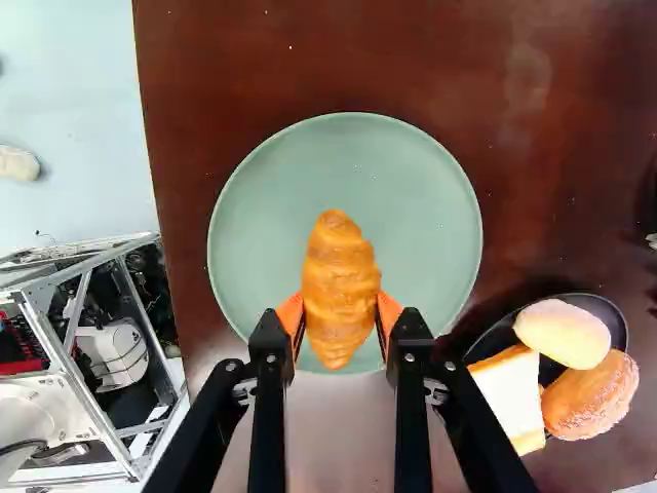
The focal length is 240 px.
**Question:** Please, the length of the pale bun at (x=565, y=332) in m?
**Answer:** Roughly 0.099 metres at its longest.

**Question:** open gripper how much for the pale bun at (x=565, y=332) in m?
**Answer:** Somewhere near 0.059 metres.

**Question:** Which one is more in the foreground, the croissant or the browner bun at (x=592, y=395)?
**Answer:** Looks like the croissant.

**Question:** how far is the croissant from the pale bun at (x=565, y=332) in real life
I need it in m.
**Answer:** It comes to 0.246 metres.

